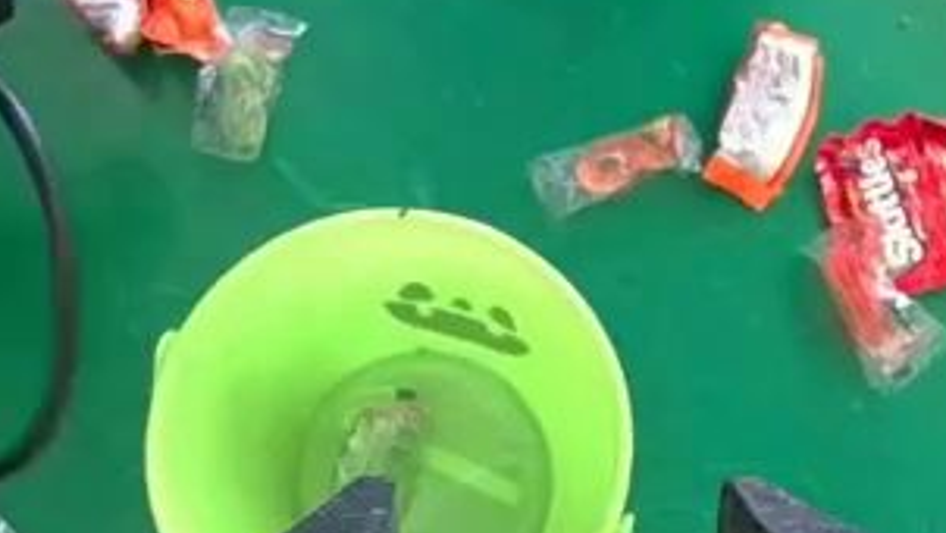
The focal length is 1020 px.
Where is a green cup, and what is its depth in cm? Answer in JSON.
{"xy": [389, 305], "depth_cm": 37.7}
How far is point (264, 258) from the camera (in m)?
0.319
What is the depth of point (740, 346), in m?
0.429
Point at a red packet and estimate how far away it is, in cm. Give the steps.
Pixel: (891, 167)
Edge pixels: (887, 124), (934, 290)
Span in pixels = √((934 − 887)² + (290 − 124)²) = 173 px
True span ≈ 7.4 cm
Depth = focal length × true span ÷ span in pixels = 1020 × 7.4 ÷ 173 = 43.6 cm
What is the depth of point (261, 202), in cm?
45.0
